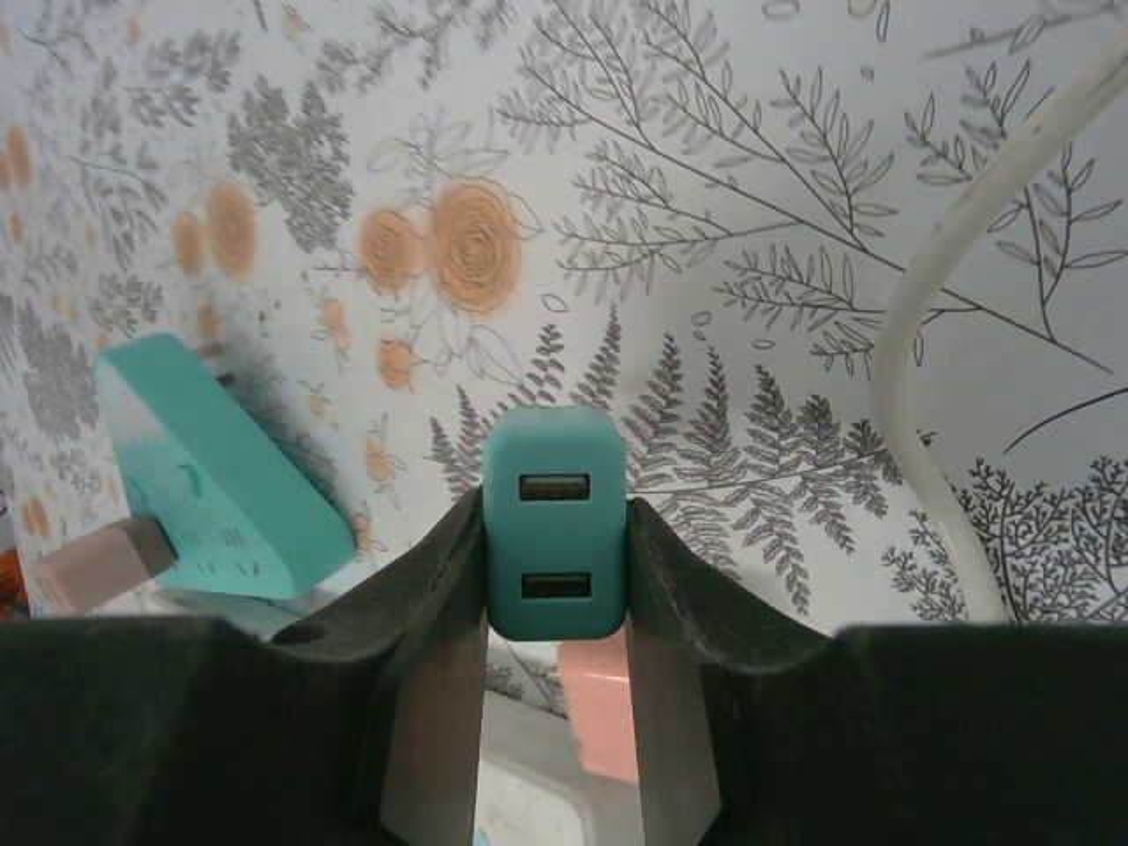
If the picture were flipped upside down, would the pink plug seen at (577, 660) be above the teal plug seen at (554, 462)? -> Yes
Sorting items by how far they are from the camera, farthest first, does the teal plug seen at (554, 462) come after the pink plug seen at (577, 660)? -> Yes
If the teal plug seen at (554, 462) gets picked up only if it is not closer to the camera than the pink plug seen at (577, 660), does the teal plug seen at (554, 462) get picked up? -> No
